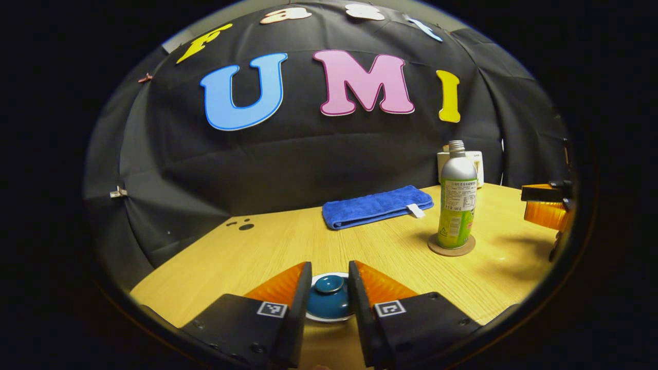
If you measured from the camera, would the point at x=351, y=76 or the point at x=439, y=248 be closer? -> point at x=439, y=248
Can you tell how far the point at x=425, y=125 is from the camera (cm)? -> 56.7
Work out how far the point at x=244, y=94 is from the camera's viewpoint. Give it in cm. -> 43.4
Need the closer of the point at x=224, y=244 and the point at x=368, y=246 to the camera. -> point at x=368, y=246
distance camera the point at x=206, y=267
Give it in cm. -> 22.6
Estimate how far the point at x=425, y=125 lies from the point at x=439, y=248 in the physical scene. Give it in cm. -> 57.9
